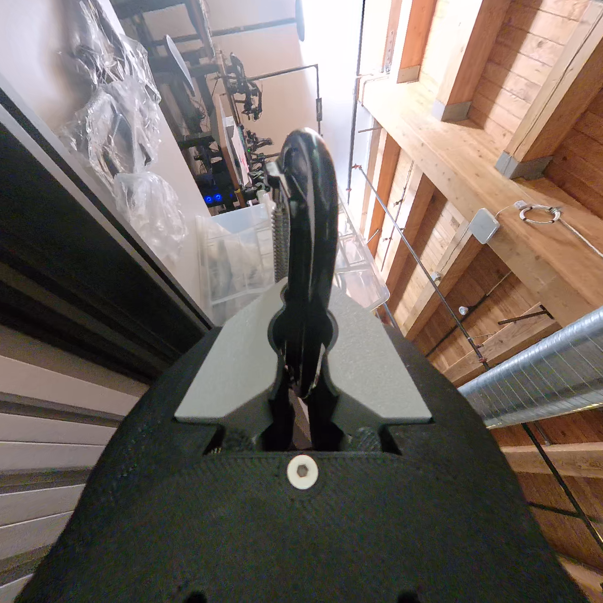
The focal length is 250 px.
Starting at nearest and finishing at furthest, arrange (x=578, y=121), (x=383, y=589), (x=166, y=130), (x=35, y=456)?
1. (x=383, y=589)
2. (x=35, y=456)
3. (x=166, y=130)
4. (x=578, y=121)

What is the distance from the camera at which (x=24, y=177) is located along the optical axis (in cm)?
12.6

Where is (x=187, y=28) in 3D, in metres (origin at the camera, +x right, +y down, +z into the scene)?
(-1.348, -3.242, 3.003)

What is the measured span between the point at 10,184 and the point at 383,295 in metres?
0.45

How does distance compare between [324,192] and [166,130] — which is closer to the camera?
[324,192]

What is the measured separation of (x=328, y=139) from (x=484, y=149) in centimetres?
255.2

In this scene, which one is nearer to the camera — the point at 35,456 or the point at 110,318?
the point at 35,456

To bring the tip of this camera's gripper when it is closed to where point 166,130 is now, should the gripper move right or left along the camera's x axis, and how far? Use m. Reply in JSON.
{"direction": "left", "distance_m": 0.287}

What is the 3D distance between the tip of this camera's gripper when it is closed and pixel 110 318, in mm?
154

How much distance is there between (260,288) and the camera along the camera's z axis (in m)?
0.50

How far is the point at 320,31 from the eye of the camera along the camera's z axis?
3.31m

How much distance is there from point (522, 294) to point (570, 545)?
314.1 cm

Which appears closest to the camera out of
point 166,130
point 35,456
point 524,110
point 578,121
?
point 35,456

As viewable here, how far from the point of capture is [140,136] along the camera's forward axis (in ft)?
1.09

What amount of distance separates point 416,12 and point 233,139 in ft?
11.18

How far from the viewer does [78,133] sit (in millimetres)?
229

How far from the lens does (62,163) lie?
0.14 metres

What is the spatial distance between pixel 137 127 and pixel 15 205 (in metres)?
0.27

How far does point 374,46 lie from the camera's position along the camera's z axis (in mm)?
3570

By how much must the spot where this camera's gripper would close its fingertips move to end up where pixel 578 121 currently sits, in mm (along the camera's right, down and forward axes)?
(2202, -1416, 1863)

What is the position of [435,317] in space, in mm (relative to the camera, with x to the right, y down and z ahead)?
(2477, 287, 4667)

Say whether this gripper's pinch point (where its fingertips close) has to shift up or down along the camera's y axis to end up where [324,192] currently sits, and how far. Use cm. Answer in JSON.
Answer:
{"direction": "up", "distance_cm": 1.8}

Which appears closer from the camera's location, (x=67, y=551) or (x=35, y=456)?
(x=67, y=551)

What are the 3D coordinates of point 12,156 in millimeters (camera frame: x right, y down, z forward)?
(-136, -68, 119)

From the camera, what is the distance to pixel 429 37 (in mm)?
3246

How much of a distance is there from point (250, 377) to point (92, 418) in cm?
14.9

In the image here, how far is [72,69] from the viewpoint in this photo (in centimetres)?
26.1
